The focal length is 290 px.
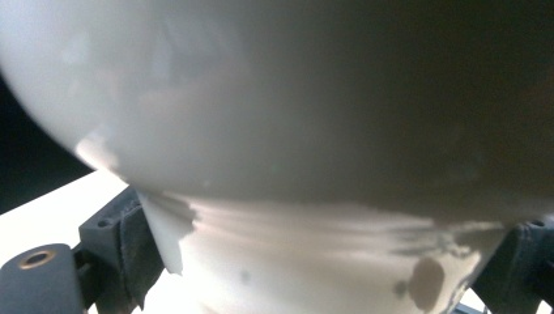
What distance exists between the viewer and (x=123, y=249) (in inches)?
2.54

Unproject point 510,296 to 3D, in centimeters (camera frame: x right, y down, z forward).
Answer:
(5.5, 3.3, 6.6)

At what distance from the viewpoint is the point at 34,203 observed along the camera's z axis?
1.306 feet

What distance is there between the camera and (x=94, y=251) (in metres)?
0.063

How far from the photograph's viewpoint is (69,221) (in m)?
0.369

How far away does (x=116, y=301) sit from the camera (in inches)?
2.60

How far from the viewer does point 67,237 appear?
346 millimetres

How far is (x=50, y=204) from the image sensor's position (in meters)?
0.397

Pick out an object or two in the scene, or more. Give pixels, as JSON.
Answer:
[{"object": "cup", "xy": [294, 131]}]

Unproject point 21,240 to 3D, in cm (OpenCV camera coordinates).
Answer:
(-30.8, 10.1, 34.1)

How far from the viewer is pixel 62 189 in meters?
0.428
